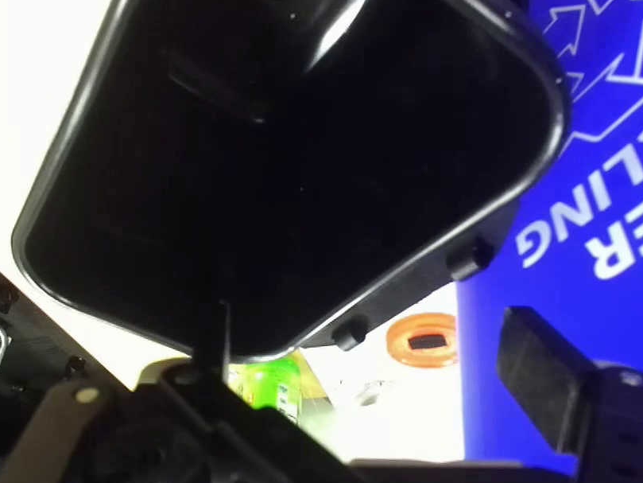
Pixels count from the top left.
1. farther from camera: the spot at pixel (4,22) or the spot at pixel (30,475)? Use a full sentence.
Seen from the camera, of the spot at pixel (4,22) and the spot at pixel (30,475) the further one is the spot at pixel (4,22).
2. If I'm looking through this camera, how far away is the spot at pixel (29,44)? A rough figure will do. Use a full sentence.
In camera coordinates, the spot at pixel (29,44) has a depth of 0.40 meters.
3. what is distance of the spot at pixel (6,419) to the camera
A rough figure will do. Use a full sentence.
The spot at pixel (6,419) appears at a camera distance of 1.64 meters.
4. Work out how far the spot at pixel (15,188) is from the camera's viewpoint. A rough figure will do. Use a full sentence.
The picture puts the spot at pixel (15,188) at a depth of 0.50 meters.
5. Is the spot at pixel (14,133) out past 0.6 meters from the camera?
no
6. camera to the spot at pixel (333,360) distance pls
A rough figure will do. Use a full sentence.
The spot at pixel (333,360) appears at a camera distance of 0.70 meters.
